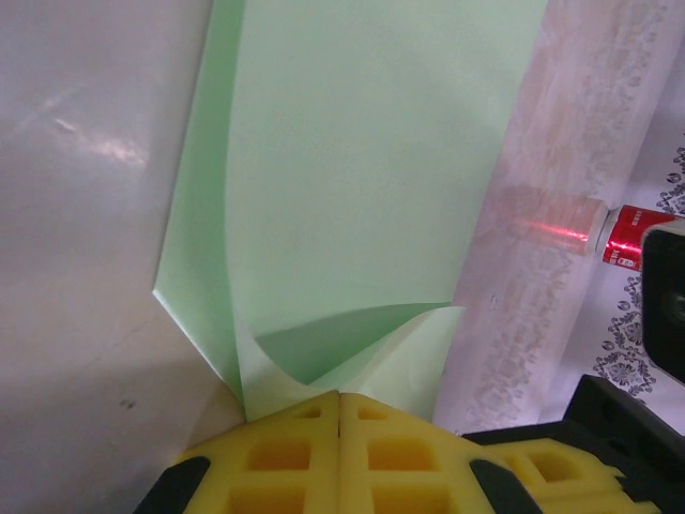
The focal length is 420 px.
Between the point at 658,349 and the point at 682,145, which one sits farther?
the point at 682,145

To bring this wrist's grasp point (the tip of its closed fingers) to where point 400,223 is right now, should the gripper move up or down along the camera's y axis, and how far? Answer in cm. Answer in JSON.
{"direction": "up", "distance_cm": 4.3}

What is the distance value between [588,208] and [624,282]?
32.1cm

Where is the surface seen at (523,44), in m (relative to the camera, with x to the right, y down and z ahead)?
(0.054, -0.062, 0.120)

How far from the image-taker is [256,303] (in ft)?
0.221

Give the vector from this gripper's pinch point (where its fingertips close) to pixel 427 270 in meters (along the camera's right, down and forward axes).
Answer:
(0.024, -0.032, 0.020)

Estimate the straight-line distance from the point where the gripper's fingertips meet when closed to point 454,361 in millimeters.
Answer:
85

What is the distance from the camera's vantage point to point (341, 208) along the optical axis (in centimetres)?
7.7

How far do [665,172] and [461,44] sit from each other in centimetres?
61.2

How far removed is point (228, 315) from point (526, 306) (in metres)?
0.223

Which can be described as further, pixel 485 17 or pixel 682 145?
pixel 682 145

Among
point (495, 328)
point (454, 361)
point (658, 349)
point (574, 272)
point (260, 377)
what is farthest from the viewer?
point (574, 272)

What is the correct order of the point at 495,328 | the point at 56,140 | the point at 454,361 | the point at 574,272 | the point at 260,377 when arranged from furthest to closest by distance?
the point at 574,272 > the point at 495,328 > the point at 454,361 > the point at 260,377 > the point at 56,140

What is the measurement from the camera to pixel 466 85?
0.101 meters

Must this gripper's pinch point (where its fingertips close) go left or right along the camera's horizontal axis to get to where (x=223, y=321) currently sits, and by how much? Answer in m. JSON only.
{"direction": "left", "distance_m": 0.017}

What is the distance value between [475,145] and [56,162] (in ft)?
0.332

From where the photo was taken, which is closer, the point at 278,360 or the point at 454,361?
the point at 278,360

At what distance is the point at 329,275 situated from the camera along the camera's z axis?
81mm

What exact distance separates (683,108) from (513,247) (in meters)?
0.552

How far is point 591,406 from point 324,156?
0.432 feet

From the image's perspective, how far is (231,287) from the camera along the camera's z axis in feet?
0.203

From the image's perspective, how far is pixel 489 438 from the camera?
122 mm

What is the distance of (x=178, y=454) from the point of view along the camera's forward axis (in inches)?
2.54

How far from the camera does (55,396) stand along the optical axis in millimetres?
47

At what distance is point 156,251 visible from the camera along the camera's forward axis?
5.1cm

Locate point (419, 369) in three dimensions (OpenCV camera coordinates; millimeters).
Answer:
(23, 31, 118)

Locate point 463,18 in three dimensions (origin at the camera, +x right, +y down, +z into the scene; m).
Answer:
(0.028, -0.052, 0.090)
